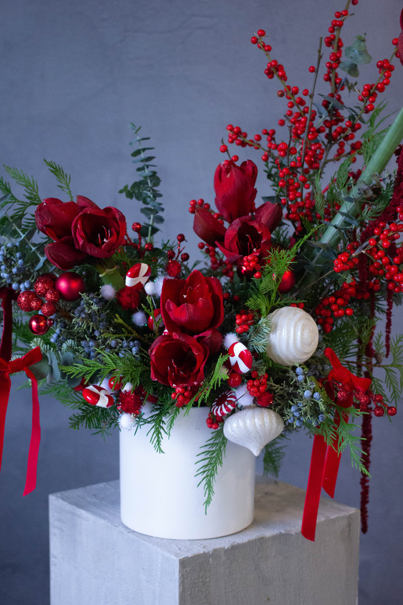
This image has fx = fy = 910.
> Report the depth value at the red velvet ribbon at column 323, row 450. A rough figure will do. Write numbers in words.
one hundred twelve centimetres
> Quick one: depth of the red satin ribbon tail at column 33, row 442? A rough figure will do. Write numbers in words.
one hundred eleven centimetres
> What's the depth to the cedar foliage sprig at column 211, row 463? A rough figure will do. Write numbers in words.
one hundred eight centimetres
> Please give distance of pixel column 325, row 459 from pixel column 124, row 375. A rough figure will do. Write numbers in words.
twenty-nine centimetres
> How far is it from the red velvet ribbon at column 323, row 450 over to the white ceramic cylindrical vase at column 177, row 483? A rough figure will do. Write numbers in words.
eighteen centimetres
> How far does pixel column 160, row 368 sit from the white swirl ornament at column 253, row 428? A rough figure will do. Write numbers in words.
thirteen centimetres
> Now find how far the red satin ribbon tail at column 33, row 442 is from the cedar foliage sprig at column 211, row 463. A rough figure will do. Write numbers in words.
twenty-two centimetres
